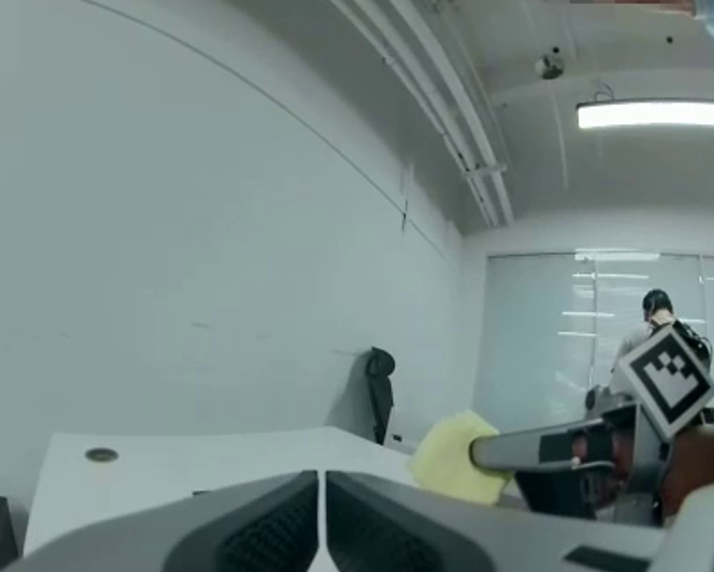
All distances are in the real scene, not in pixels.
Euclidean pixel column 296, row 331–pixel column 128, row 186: 840 mm.
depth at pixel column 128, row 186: 689 mm.
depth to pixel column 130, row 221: 689 mm.
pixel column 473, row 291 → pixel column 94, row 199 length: 2950 mm.
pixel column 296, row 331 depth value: 1161 mm.
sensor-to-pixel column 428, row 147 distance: 2567 mm.
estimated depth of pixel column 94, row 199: 603 mm.
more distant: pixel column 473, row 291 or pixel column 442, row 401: Pixel column 473, row 291.
